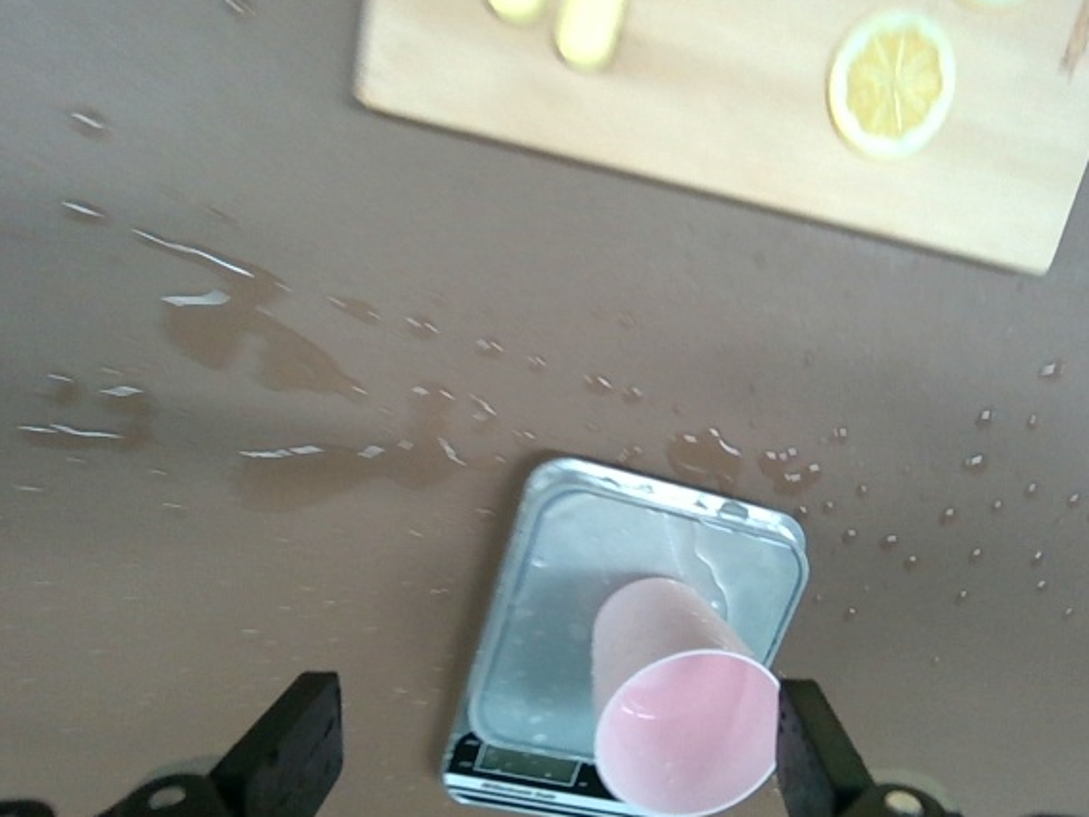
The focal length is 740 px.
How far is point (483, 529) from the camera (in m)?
0.379
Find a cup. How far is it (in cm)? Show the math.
Location: (712, 764)
Endpoints: (685, 586), (685, 816)
Apparent size = 816 - 586 = 230 px
Real size ≈ 9.5 cm
Distance = focal length · real size / apparent size = 740 · 9.5 / 230 = 30.6 cm
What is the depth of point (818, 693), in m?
0.141
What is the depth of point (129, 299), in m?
0.327
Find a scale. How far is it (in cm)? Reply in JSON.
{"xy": [598, 527], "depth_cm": 34.5}
